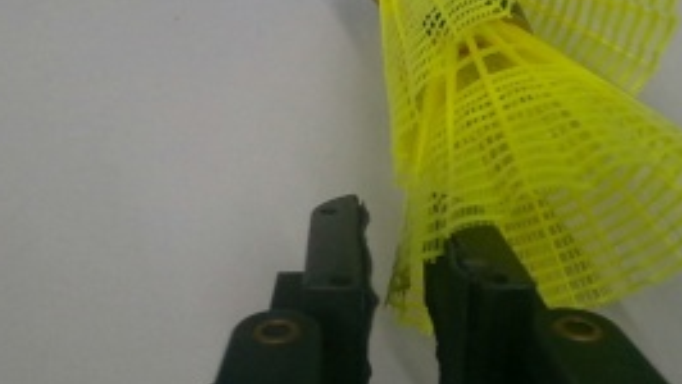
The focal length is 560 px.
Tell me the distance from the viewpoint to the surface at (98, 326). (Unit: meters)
0.138 m
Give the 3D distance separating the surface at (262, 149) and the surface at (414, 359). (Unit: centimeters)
6.7 cm
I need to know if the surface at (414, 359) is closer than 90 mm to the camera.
no
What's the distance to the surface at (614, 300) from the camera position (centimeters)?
11.2 cm
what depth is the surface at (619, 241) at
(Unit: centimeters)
11.5 cm
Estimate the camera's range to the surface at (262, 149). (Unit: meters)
0.150 m
